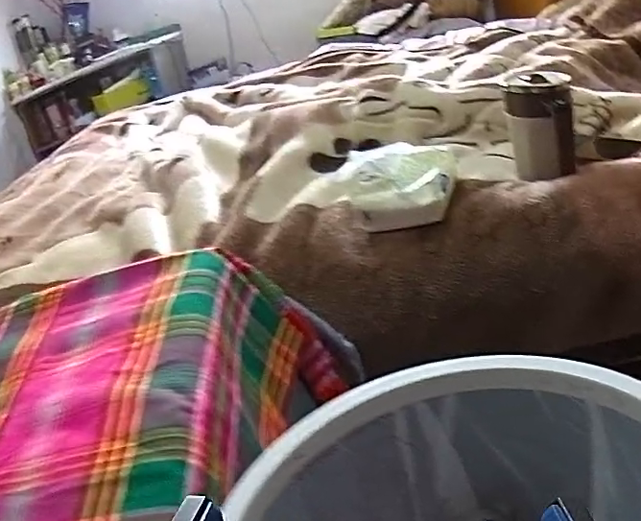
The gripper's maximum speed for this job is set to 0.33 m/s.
The white bin near (486, 373) or the spot at (7, 76): which one is farther away from the camera? Format: JSON Answer: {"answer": "spot at (7, 76)"}
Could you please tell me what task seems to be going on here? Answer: The gripper seems to be putting something into or taking something out of a bin beside a bed.
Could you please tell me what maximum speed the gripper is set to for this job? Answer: The gripper's maximum speed is set to 0.33 m/s.
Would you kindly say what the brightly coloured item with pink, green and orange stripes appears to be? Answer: A striped plaid cloth
Who's closer to the camera, the spot at (499, 472) or the spot at (565, 230)? Format: JSON Answer: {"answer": "spot at (499, 472)"}
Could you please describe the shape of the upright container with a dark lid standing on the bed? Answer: It is roughly cylindrical.
please estimate depth for the spot at (185, 362)
(Unit: centimetres) Format: JSON Answer: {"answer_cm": 39.0}
